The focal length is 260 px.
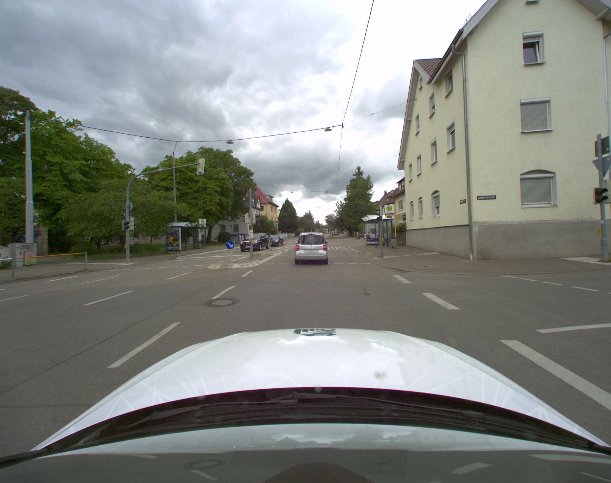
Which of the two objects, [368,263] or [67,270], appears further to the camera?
[67,270]

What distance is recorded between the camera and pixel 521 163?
1073 cm

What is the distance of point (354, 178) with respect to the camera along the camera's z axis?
59.6 metres

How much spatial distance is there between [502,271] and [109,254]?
2555 cm

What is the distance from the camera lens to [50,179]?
80.8ft

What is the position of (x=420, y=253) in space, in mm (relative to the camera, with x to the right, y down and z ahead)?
(7061, 702, 15652)

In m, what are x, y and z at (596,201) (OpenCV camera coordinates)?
(10.72, -1.47, 9.18)

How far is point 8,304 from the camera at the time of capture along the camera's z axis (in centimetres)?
684

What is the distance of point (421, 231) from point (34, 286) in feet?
65.5

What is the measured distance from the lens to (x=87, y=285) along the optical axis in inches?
369

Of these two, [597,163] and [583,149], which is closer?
[597,163]

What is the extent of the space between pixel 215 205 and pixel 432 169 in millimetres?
25905

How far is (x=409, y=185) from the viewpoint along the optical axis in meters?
20.4

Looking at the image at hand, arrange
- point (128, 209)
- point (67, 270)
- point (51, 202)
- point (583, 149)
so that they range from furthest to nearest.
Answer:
point (51, 202) > point (128, 209) > point (67, 270) > point (583, 149)

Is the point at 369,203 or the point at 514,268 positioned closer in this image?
the point at 514,268

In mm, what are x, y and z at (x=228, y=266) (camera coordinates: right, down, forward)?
(-3458, 1125, 11779)

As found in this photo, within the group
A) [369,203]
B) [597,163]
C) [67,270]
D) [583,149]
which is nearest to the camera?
[597,163]

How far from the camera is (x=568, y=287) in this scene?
6391 millimetres

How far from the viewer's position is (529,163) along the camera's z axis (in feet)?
35.1

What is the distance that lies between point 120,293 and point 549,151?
54.9 ft

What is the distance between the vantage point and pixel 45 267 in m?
15.6

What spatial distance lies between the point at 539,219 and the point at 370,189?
45847mm

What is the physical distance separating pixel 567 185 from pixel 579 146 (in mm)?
1688
